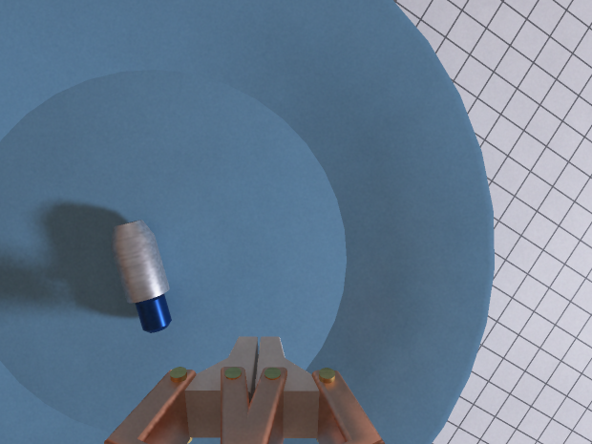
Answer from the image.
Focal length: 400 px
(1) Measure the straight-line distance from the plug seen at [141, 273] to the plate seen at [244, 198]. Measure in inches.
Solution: 1.9
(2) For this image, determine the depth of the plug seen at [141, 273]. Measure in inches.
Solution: 5.8
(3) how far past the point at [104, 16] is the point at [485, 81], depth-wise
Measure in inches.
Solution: 1.0
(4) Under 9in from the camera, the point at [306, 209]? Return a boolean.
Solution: True
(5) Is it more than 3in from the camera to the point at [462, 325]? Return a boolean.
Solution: True
